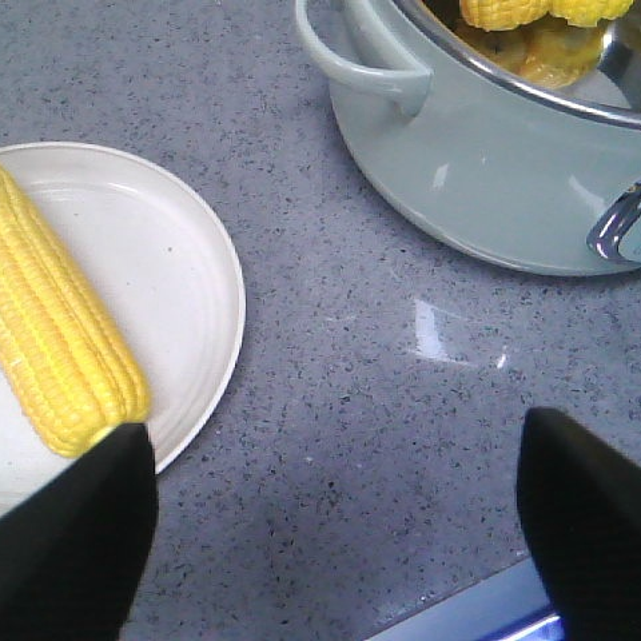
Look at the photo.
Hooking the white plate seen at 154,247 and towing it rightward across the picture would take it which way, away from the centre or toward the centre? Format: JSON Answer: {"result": "toward the centre"}
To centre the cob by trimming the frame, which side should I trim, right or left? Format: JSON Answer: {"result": "right"}
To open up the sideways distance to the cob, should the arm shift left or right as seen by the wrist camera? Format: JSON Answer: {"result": "right"}
